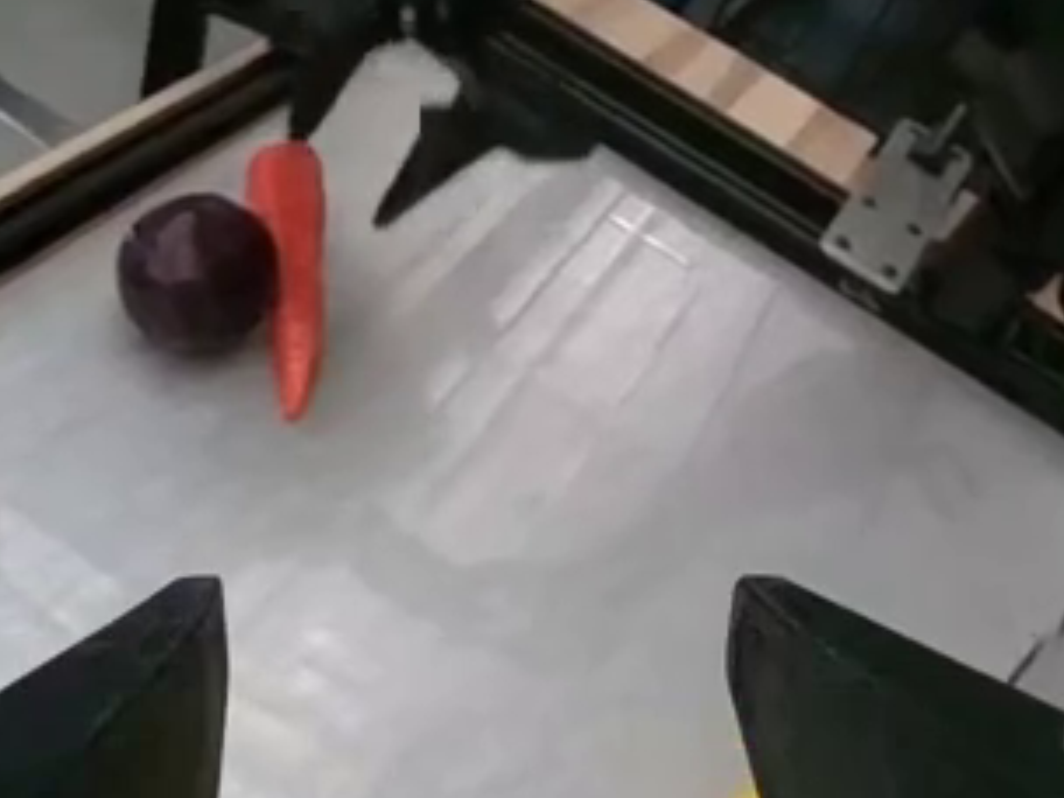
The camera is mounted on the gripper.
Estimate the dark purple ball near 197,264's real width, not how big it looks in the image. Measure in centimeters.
About 6.3 centimeters.
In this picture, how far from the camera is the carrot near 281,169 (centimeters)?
53.3 centimeters from the camera.
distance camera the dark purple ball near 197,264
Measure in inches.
Depth: 18.1 inches.
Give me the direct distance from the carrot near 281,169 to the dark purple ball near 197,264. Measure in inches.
About 3.8 inches apart.
